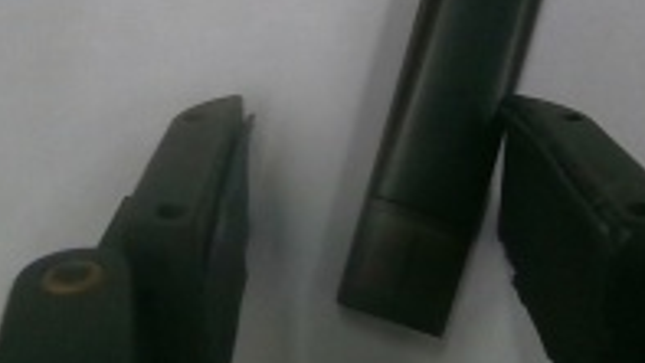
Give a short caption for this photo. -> Dark bar-shaped object between gripper jaws
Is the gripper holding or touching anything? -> The right jaw is against or very near a long dark object, but the left jaw is clear of it, so it isn't gripped between them.
Depth reading at the spot at 211,289? I need it in inches. Digits only. -> 3
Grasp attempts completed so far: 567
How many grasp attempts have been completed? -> 567 grasp attempts
At what distance from the camera does the point at 446,125 appear? I need it in inches. Digits only. -> 4
Given 2 in, is the spot at 574,335 nearer the camera than that? Return a boolean. -> false
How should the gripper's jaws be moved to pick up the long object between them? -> Close them gently on its long sides
